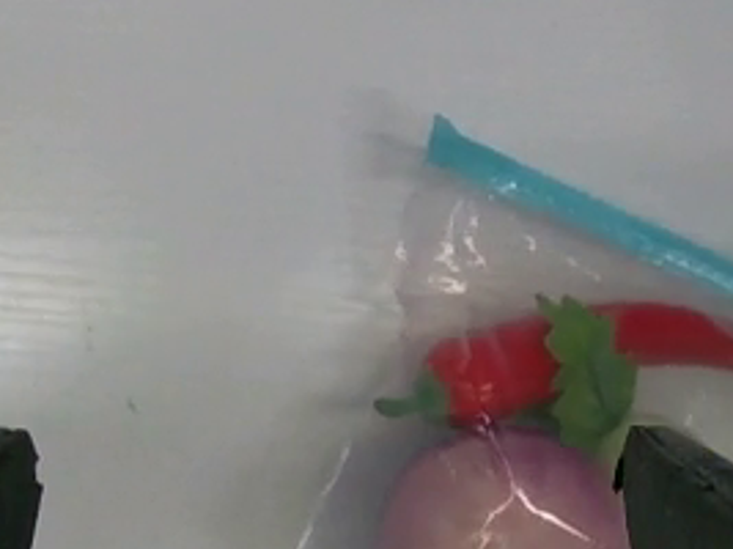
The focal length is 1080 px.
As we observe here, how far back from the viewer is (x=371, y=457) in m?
0.364

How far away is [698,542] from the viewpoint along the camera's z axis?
0.117 metres

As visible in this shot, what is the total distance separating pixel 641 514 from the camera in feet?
0.472

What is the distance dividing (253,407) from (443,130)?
115mm

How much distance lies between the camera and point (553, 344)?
13.16 inches

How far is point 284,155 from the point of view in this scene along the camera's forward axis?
0.365 m

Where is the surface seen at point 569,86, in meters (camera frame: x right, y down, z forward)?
(0.073, -0.067, 0.390)

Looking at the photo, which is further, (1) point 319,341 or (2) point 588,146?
(2) point 588,146

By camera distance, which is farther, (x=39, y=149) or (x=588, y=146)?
(x=588, y=146)

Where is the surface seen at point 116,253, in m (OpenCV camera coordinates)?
(-0.081, -0.006, 0.350)

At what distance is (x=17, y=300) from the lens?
0.342 metres

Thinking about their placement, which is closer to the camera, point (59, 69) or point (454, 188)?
point (59, 69)

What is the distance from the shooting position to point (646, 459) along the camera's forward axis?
0.141m

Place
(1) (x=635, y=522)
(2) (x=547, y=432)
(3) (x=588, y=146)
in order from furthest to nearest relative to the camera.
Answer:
(3) (x=588, y=146) → (2) (x=547, y=432) → (1) (x=635, y=522)

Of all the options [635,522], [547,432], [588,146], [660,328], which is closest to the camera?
[635,522]

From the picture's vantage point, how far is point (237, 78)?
36.3cm

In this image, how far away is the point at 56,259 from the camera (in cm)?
34.6

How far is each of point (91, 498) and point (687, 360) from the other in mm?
208

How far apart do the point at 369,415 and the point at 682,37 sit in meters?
0.183

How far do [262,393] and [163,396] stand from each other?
0.032m

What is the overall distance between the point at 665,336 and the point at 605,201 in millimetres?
53

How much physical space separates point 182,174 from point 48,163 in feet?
0.141

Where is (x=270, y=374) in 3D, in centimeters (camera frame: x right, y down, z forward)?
(-3.2, 3.4, 35.8)
